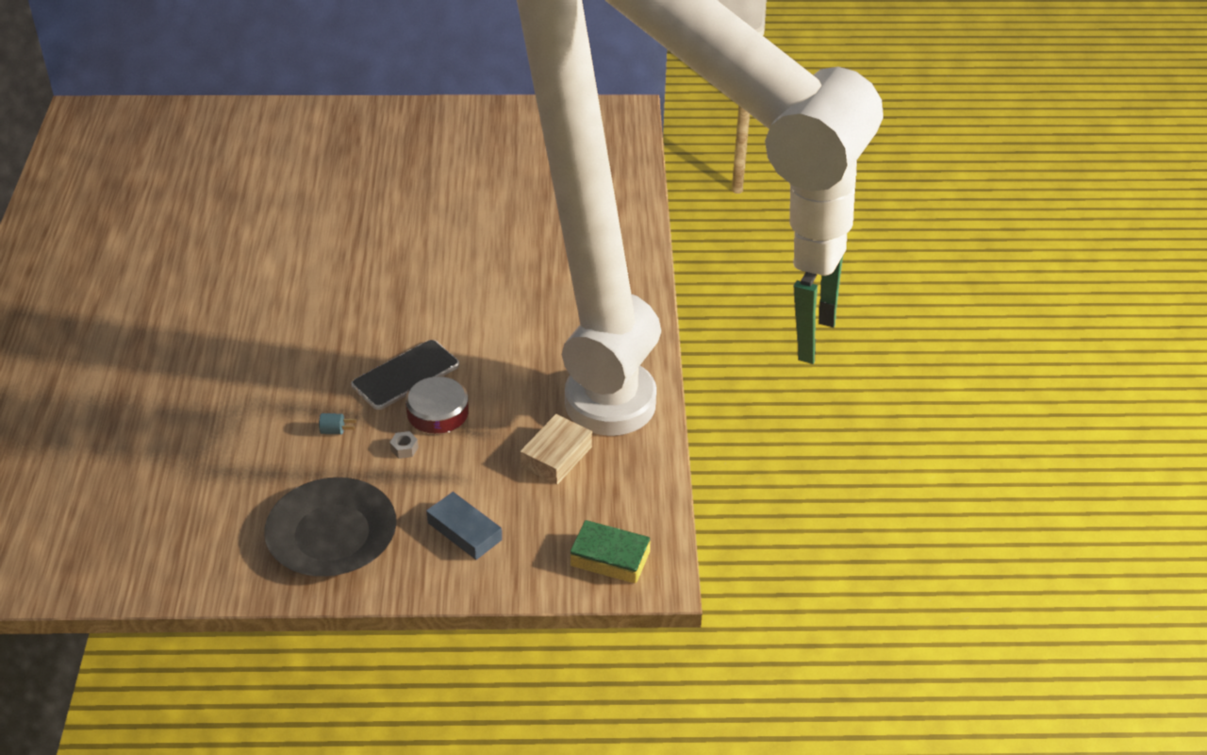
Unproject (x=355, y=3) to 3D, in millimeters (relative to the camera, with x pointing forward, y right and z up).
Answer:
(2615, -411, 621)

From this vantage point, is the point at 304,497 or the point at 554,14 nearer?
the point at 554,14

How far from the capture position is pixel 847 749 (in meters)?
2.749

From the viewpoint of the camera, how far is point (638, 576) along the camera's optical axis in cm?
196.2

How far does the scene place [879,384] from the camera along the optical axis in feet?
11.221

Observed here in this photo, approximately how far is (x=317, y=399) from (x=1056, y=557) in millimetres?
1589

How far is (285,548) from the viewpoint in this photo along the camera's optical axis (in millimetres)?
1978

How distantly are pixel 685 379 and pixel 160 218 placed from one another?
4.304 feet

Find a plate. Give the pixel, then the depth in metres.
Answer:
(330, 527), 2.015 metres

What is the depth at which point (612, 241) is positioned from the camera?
77.83 inches

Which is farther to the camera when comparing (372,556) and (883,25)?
(883,25)

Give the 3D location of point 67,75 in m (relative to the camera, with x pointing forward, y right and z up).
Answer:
(2.698, -0.919, 0.518)

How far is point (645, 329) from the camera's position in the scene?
6.856ft

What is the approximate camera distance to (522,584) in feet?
6.417

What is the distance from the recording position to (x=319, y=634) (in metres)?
2.915

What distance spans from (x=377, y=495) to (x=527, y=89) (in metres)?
0.970

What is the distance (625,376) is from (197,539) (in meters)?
0.586

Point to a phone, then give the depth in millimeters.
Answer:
(404, 374), 2217 millimeters

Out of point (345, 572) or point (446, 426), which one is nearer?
point (345, 572)
